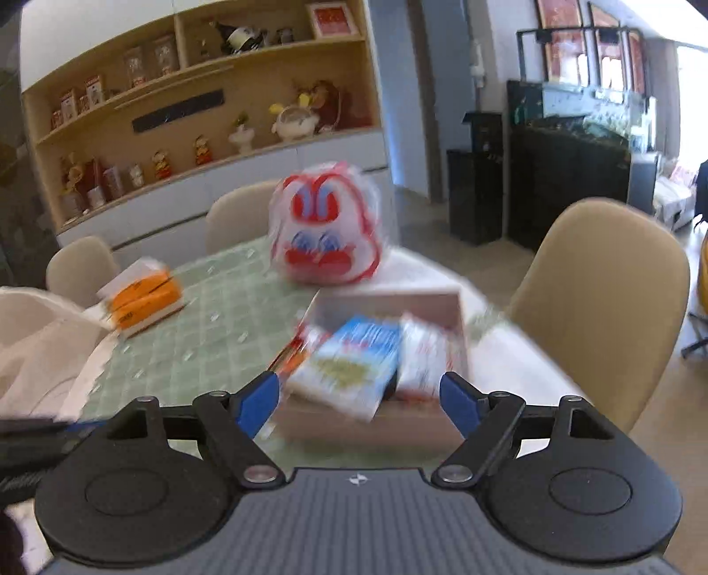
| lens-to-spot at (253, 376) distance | 43 cm |
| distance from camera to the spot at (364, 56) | 127 cm |
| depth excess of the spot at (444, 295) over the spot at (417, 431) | 14 cm |
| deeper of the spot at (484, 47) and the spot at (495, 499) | the spot at (484, 47) |
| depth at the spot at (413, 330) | 36 cm |
